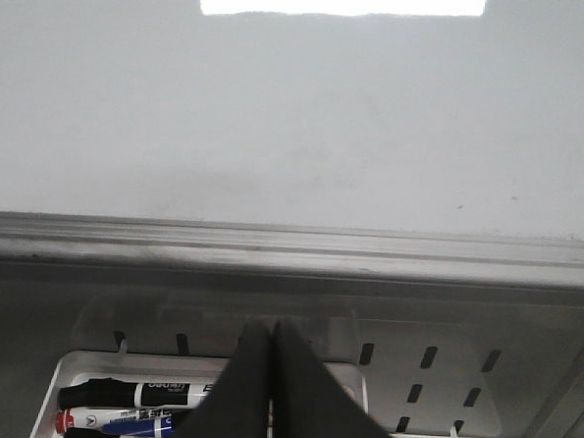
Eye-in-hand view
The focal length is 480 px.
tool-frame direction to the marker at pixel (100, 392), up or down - Down.
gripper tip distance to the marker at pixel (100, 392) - 23.1 centimetres.
